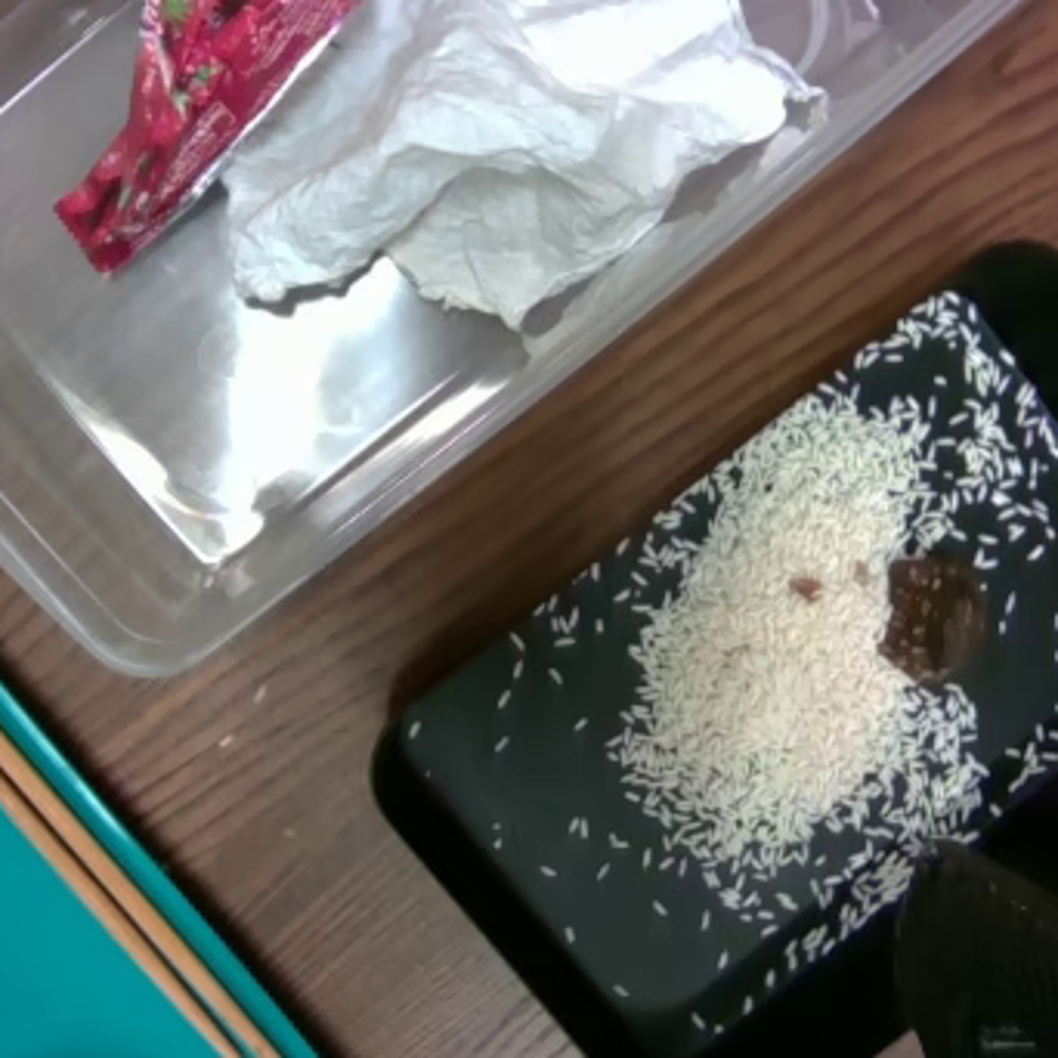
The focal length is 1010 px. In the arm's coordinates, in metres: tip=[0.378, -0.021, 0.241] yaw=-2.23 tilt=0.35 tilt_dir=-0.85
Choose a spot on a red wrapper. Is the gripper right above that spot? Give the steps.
Red wrapper: at (233, 26)
Where the gripper would land: (367, 568)
Error right in the image: about -0.039 m
Error up in the image: about 0.162 m
Image right, in the arm's axes = (cos(yaw), sin(yaw)) = (cos(-2.23), sin(-2.23)) = (-0.612, -0.790)
Image up, in the arm's axes = (-sin(yaw), cos(yaw)) = (0.790, -0.612)
Move = error right * image right + error up * image up = -0.039 * (-0.612, -0.790) + 0.162 * (0.790, -0.612) = (0.152, -0.068) m
Goal = tip + move = (0.378, -0.021) + (0.152, -0.068) = (0.530, -0.089) m
Length of the move = sqrt(0.152^2 + (-0.068)^2) = 0.167 m
Lined up (within 0.02 m)? 0.167 >= 0.02, so no
